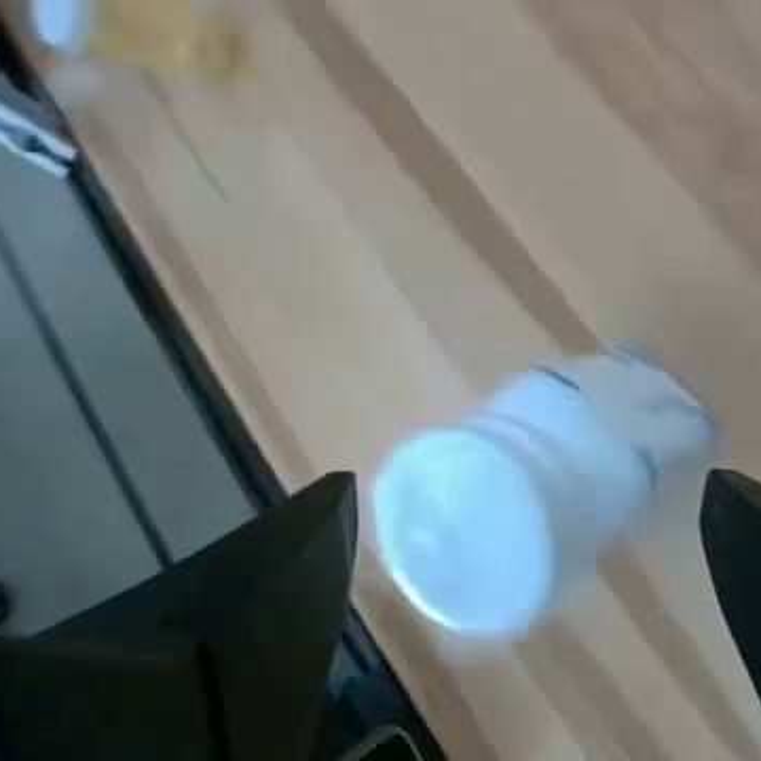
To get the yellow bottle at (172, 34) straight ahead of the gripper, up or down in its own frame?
up

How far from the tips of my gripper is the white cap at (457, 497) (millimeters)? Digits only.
17

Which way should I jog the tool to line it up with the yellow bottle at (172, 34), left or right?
left

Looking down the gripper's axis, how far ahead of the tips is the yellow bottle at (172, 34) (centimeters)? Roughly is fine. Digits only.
17

